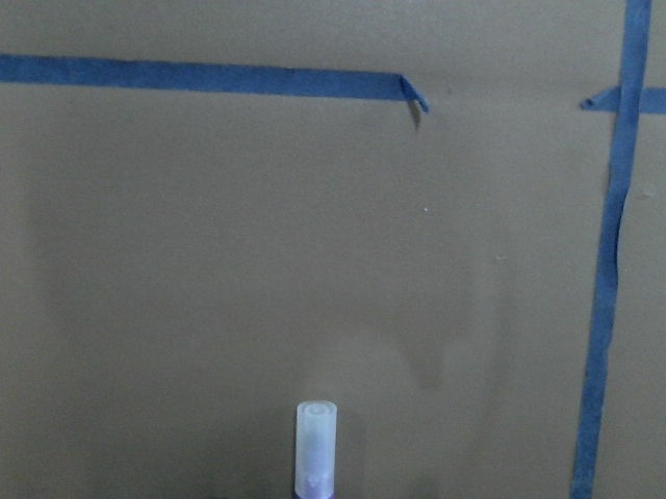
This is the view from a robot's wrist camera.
The spot at pixel x=648, y=186 has a depth from the camera of 19.3cm.
The estimated depth of the spot at pixel x=339, y=131 from the camera is 18.3cm.
The spot at pixel x=32, y=178 sits 17.8cm from the camera.
